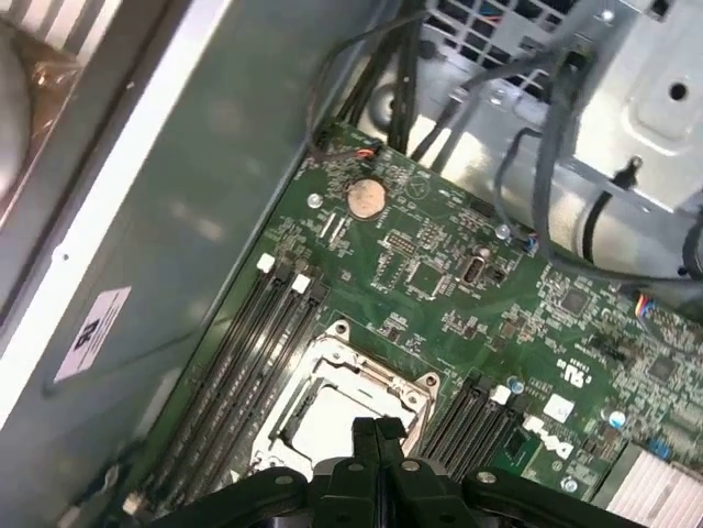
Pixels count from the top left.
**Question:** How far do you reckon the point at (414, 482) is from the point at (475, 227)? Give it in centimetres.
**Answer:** 16.0 centimetres

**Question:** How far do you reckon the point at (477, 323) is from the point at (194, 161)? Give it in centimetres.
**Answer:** 16.8 centimetres

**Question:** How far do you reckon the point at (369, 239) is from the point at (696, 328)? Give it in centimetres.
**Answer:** 18.2 centimetres

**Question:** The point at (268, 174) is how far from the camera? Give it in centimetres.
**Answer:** 20.5 centimetres

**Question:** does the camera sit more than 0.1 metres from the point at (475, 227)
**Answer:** Yes

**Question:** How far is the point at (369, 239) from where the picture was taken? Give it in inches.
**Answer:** 9.3 inches

